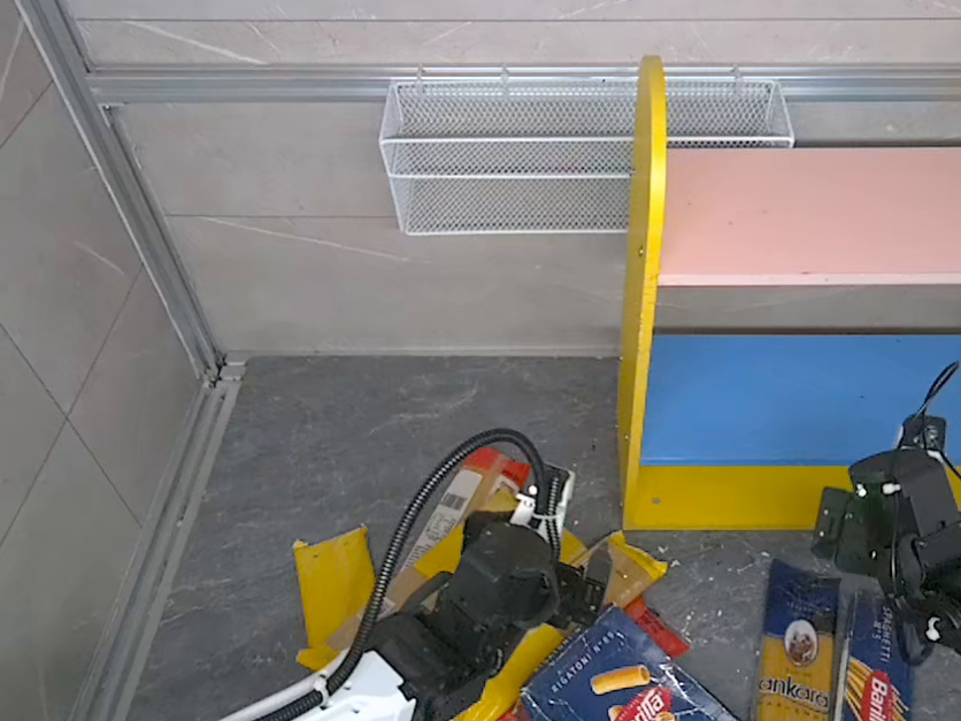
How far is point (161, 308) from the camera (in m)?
1.15
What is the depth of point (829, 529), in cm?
75.9
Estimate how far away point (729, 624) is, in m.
0.96
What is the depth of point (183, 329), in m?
1.20
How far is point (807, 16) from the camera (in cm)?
89.4
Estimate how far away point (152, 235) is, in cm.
107.1
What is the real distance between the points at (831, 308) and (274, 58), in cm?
79.6
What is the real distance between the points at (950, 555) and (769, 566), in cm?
40.3
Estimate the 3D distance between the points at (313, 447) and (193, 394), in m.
0.26
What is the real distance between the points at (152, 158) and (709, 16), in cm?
67.8
